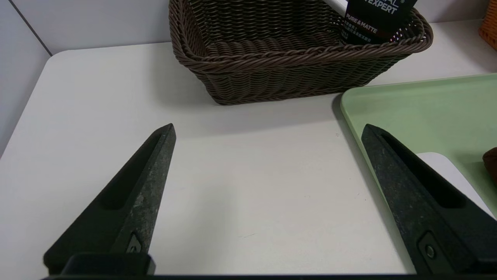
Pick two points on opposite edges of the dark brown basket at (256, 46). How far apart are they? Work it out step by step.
Physical span ≈ 26.2 cm
Opposite edges: (174, 52), (417, 52)
Apparent span = 417 − 174 = 243 px
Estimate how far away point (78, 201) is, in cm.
26.5
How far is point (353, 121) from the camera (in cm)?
32.6
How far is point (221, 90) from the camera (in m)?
0.302
